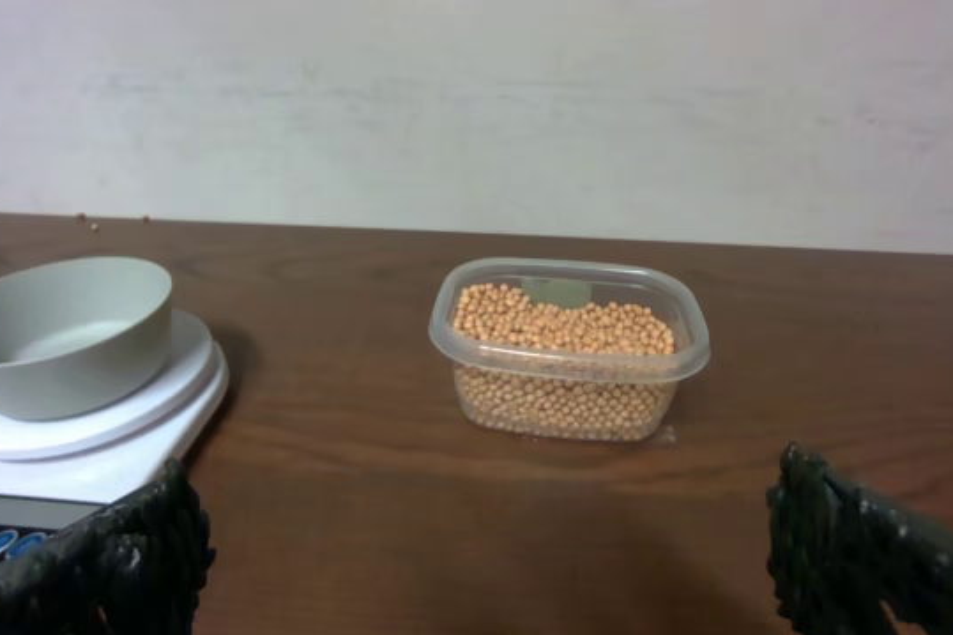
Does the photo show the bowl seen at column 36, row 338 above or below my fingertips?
above
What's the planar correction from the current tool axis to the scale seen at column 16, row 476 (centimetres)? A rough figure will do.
23cm left, 12cm down
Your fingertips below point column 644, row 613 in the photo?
no
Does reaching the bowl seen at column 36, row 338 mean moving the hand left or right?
left
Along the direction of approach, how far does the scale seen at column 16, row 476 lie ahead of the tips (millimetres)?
154mm
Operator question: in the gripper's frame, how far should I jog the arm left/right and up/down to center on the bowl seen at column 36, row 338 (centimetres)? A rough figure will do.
27cm left, 9cm down
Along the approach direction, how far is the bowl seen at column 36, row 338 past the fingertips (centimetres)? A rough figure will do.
24cm
